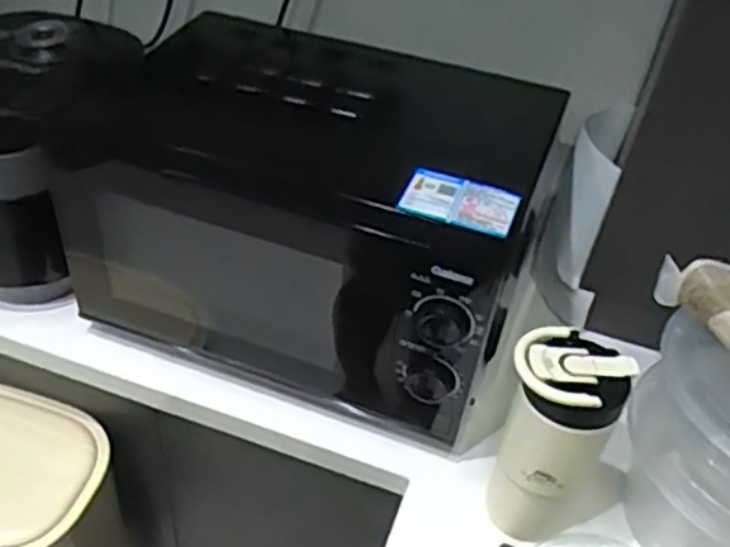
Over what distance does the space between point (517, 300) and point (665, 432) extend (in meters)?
0.307

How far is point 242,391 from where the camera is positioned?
807mm

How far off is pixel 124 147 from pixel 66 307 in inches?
7.90

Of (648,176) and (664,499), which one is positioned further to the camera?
(648,176)

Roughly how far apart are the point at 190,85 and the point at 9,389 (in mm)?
430

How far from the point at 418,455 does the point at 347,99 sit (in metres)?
0.380

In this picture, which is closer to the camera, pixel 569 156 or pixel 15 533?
pixel 15 533

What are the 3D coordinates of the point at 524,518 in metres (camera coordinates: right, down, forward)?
(0.147, 0.228, 0.715)

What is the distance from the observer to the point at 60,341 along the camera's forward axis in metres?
0.842

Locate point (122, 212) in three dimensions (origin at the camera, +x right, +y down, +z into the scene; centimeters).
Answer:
(-23.4, -5.9, 73.9)

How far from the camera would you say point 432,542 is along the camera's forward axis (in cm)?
73.4

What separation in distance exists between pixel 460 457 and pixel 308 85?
41.8 cm

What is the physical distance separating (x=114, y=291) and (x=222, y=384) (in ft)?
0.497

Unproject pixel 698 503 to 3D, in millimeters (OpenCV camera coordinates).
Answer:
(293, 202, 684)

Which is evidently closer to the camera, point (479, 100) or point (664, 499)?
point (664, 499)

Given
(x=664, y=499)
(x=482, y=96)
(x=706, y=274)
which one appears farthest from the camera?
(x=482, y=96)

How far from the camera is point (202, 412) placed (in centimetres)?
82.2

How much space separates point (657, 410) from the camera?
70.9 centimetres

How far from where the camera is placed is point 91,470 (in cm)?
87.2

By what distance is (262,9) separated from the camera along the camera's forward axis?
1.141 m

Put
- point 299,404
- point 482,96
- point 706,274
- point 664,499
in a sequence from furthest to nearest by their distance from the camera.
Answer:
point 482,96 → point 299,404 → point 664,499 → point 706,274

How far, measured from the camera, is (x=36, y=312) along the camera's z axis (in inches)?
33.82

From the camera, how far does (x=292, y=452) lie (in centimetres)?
80.5
